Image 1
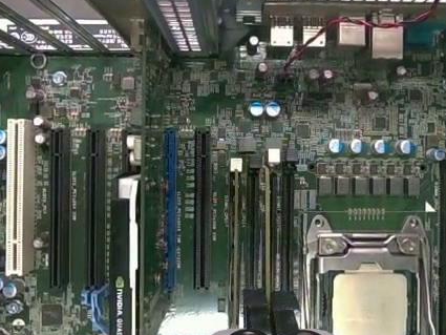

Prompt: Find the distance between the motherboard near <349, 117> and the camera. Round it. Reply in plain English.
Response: Somewhere near 24 cm.

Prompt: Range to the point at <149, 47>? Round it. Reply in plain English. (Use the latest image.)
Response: I'd estimate 18 cm.

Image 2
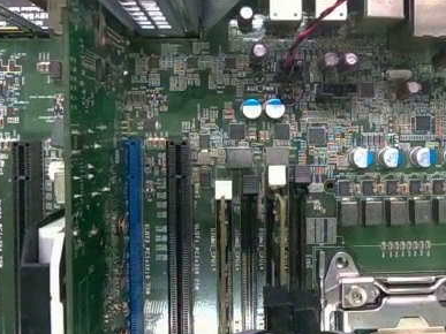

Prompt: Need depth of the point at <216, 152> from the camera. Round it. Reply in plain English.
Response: About 19 cm.

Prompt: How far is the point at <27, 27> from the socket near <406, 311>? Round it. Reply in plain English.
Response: 19 cm

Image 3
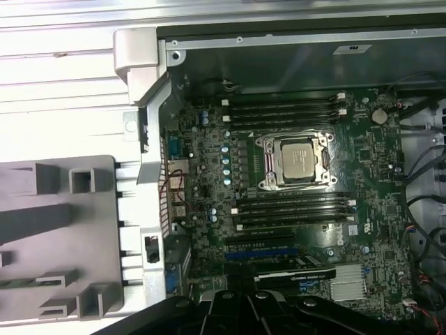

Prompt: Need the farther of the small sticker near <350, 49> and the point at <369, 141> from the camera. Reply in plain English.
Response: The point at <369, 141> is deeper.

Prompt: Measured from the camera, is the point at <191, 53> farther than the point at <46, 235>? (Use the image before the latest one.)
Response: Yes

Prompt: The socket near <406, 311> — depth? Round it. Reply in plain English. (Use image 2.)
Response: I'd estimate 19 cm.

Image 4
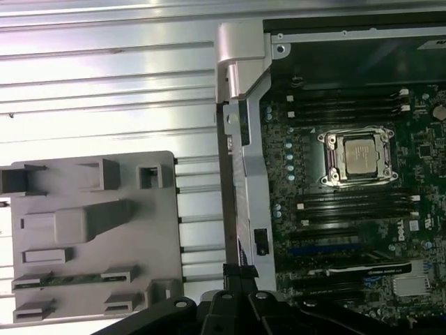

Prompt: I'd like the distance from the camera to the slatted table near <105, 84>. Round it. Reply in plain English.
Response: I'd estimate 38 cm.

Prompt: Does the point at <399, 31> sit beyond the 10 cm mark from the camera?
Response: Yes

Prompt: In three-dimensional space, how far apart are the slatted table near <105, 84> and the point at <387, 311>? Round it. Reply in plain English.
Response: Close to 48 cm.

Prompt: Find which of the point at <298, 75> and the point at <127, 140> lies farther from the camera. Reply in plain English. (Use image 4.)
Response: Looks like the point at <127, 140>.

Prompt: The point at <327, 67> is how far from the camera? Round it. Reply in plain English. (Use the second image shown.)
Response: Its depth is about 18 cm.

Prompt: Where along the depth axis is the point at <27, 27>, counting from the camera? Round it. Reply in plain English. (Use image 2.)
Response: 18 cm.

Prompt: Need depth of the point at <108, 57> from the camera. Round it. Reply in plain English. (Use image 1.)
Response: Close to 24 cm.

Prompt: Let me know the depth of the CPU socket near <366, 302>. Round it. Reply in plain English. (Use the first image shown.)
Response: Estimated at 24 cm.

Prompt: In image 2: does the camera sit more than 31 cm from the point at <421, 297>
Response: No

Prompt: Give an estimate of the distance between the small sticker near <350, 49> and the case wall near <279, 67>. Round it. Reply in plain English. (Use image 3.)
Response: About 7 cm apart.

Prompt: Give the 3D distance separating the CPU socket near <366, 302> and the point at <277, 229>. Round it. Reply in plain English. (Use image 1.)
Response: Around 7 cm, point to point.

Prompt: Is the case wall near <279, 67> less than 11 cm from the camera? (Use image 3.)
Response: No

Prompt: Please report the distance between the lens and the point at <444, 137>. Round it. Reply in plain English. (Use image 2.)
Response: About 19 cm from the camera.

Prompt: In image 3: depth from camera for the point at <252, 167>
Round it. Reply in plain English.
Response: Close to 36 cm.

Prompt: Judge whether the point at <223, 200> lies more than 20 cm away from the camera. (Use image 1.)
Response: Yes

